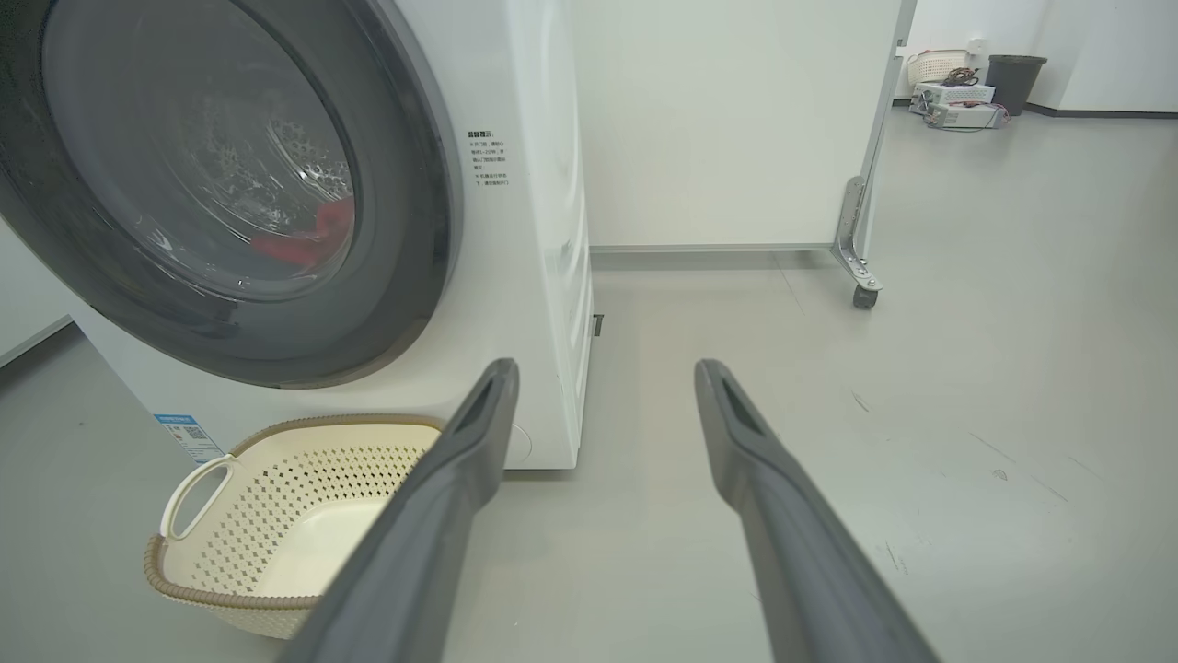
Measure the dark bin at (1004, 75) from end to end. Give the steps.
Real span ~ 20.8 cm
Opposite edges: (989, 68), (1031, 88)
Span in pixels = sqrt((1031 - 989)**2 + (88 - 68)**2) = 47 px
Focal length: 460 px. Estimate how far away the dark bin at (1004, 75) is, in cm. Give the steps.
Depth = focal length * real span / span in pixels = 460 * 20.8 / 47 = 203.6 cm
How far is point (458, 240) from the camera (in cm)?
38.7
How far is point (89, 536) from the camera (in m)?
0.560
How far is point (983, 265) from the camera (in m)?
0.983
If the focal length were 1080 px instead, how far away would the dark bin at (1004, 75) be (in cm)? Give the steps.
Depth = focal length * real span / span in pixels = 1080 * 20.8 / 47 = 478.0 cm
